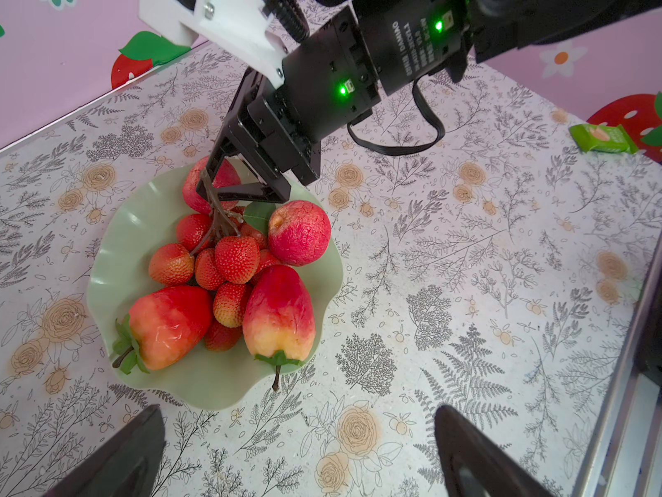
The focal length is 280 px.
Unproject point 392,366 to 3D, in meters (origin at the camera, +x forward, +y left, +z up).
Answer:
(0.292, -0.061, -0.115)

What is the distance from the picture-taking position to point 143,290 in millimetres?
249

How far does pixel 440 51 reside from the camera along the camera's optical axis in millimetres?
149

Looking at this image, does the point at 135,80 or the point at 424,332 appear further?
the point at 135,80

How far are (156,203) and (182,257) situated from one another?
7.5 cm

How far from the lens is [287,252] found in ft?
0.737

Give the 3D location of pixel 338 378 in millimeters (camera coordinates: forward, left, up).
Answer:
(278, -6, -123)

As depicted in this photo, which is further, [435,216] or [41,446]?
[435,216]

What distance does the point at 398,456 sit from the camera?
25.9 centimetres

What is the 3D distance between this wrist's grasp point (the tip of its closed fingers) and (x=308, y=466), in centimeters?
20.0

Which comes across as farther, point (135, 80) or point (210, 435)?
point (135, 80)

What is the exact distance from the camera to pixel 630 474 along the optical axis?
287 millimetres

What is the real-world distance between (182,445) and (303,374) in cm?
12.3

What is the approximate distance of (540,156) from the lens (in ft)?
1.486

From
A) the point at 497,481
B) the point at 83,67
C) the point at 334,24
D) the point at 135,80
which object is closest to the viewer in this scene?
the point at 497,481

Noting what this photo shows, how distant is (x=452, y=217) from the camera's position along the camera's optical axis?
1.256ft

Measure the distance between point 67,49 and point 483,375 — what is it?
2.035ft

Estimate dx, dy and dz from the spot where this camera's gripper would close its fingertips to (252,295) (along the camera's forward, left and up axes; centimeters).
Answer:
(12.0, 5.2, 1.9)

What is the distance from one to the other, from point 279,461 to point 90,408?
0.181 meters

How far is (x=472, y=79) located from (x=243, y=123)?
0.490m

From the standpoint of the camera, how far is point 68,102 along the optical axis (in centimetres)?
36.3

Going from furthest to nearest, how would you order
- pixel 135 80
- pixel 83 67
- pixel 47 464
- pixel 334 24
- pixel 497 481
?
1. pixel 135 80
2. pixel 83 67
3. pixel 47 464
4. pixel 334 24
5. pixel 497 481

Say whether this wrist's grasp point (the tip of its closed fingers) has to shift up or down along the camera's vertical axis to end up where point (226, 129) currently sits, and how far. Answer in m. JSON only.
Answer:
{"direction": "up", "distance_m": 0.122}

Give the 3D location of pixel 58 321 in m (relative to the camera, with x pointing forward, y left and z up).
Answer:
(0.255, 0.282, -0.070)

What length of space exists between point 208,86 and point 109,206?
0.227 m

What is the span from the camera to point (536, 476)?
27.2cm

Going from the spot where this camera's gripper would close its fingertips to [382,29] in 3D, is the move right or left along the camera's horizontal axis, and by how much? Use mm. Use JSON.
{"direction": "right", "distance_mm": 35}
